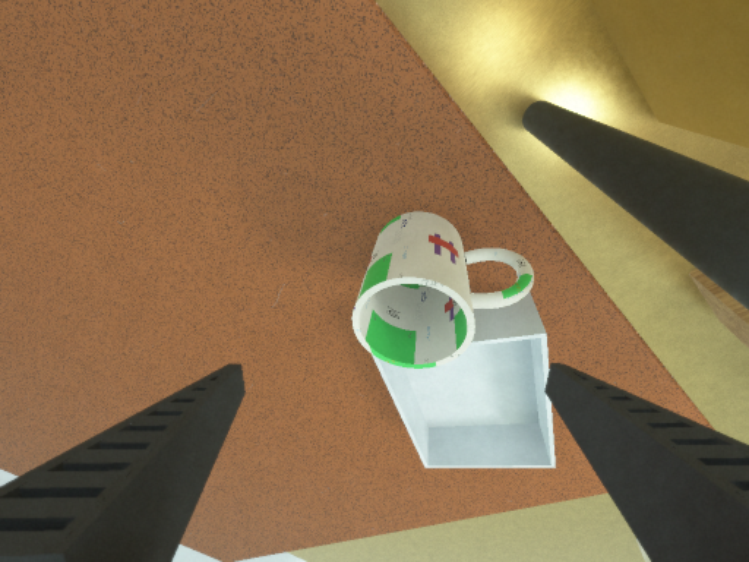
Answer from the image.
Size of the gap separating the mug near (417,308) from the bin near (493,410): 25 mm
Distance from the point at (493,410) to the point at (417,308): 207 mm
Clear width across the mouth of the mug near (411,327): 69 mm
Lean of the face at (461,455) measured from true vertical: 0 deg
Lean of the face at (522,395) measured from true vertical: 90 deg
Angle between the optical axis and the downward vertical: 36 deg
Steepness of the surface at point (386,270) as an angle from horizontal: 90 deg
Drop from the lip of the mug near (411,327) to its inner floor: 93 mm
